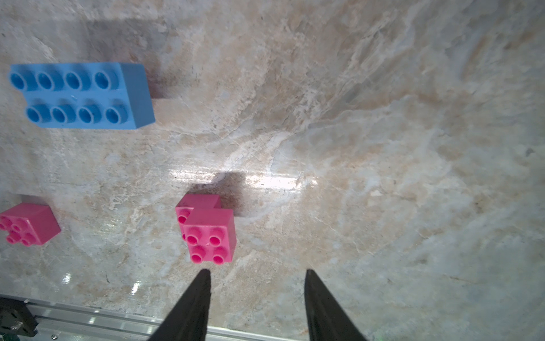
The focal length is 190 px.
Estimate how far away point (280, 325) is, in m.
0.229
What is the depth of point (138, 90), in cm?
10.8
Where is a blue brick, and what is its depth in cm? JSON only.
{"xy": [78, 95], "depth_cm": 10.3}
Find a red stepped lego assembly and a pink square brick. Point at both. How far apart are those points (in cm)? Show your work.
Red stepped lego assembly: pixel (207, 222), depth ≈ 13.3 cm
Pink square brick: pixel (192, 201), depth ≈ 15.6 cm
Gap across the image ≈ 2.1 cm
Depth gap = 15.6 - 13.3 = 2.3 cm
Total distance = sqrt(gap across the image^2 + depth gap^2) = sqrt(2.1^2 + 2.3^2) = 3.1 cm
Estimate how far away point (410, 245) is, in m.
0.165
